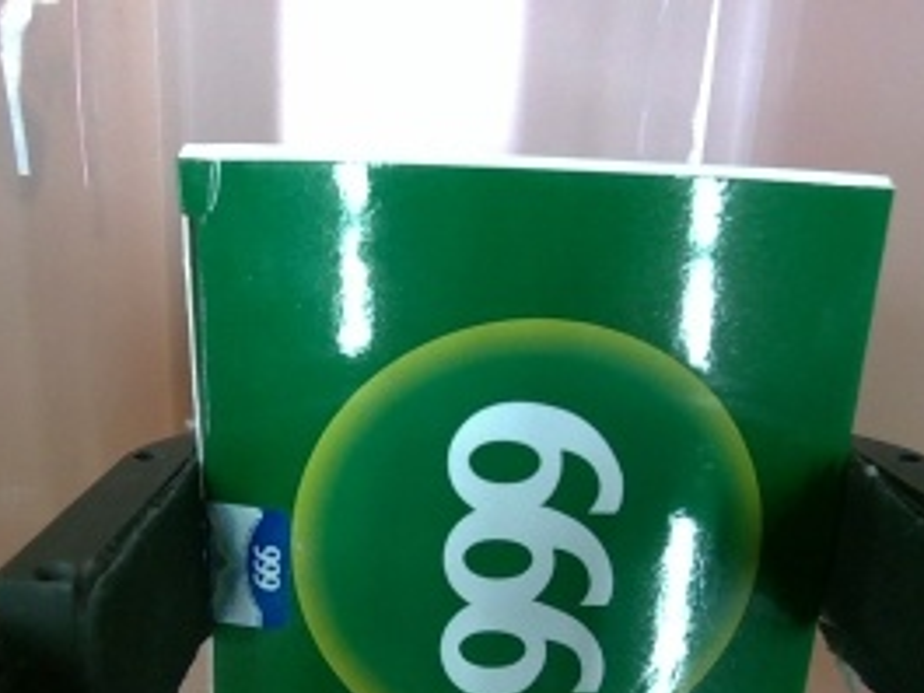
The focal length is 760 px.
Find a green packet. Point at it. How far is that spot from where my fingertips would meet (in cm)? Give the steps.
Where the fingertips would meet: at (503, 463), depth ~ 11.2 cm
Green packet: at (530, 348), depth ~ 8.1 cm
Ahead = object depth - fingertip depth = 8.1 - 11.2 = -3.1 cm
Right of the fingertips ~ 0.0 cm
Down from the fingertips ~ -1.4 cm
Total distance = sqrt(ahead**2 + right**2 + down**2) = sqrt((-3.1)**2 + 0.0**2 + (-1.4)**2) = 3.4 cm
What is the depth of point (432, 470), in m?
0.084
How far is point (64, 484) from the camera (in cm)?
20.1
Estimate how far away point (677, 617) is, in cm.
8.8
